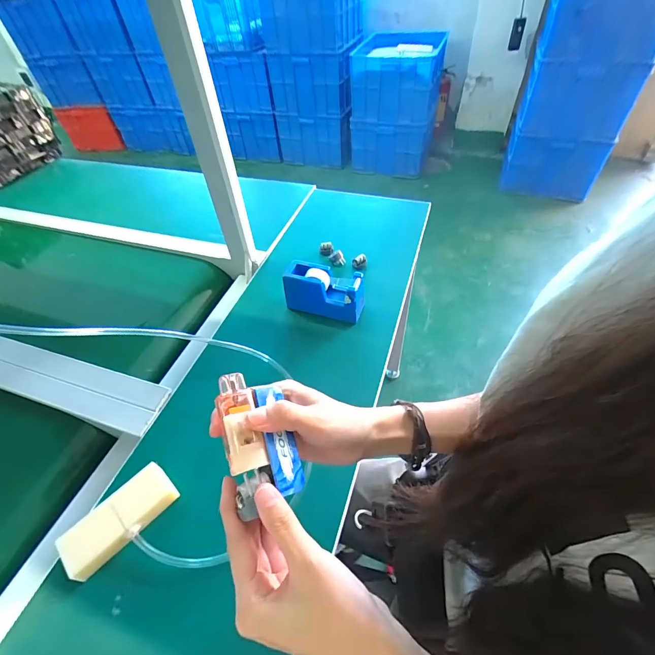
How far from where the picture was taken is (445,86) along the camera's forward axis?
2.120 metres

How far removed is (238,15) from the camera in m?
2.185

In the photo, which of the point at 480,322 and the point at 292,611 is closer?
the point at 292,611

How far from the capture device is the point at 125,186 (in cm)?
103.9

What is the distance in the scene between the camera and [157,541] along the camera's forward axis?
0.401 m

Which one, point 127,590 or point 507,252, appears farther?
point 507,252

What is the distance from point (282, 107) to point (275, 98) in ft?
0.234

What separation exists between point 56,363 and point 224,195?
397mm

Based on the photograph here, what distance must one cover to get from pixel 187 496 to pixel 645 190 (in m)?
2.760

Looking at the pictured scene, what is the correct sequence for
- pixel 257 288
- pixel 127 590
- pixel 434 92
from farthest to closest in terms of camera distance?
pixel 434 92 → pixel 257 288 → pixel 127 590

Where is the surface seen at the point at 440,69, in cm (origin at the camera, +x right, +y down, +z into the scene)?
(63.6, -145.4, 198.8)

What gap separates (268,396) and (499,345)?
135.5 centimetres

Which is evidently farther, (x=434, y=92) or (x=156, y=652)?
(x=434, y=92)

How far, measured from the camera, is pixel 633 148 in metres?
1.876

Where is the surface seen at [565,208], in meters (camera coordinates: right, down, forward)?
(1.345, -0.672, 1.992)

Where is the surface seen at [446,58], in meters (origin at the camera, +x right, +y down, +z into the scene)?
(0.639, -1.451, 1.901)

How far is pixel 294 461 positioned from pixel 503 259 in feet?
5.944

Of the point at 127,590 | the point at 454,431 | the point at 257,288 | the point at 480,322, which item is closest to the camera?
the point at 454,431

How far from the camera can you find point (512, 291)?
1.587m

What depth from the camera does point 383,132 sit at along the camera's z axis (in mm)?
2280

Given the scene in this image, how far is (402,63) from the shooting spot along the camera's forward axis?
1852 millimetres

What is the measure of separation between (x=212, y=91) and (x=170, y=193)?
0.615m

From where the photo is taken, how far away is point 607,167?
6.176ft
